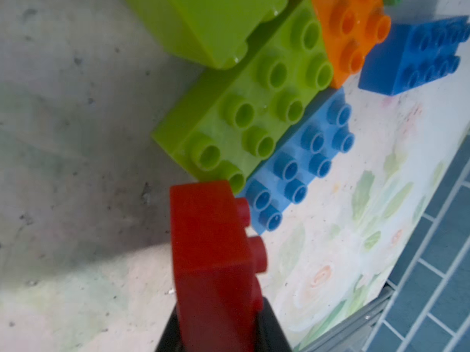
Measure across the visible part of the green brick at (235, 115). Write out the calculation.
Real size ≈ 6.0 cm
Edge pixels: (188, 171), (317, 20)
Size in the image = √((317 − 188)² + (171 − 20)²) = 199 px
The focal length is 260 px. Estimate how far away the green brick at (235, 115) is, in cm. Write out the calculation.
Depth = focal length × real size ÷ size in the image = 260 × 6.0 ÷ 199 = 7.8 cm
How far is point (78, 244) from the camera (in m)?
0.093
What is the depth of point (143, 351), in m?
0.138
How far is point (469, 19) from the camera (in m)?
0.193
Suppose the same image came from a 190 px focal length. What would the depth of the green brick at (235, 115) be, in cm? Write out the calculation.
Depth = focal length × real size ÷ size in the image = 190 × 6.0 ÷ 199 = 5.7 cm
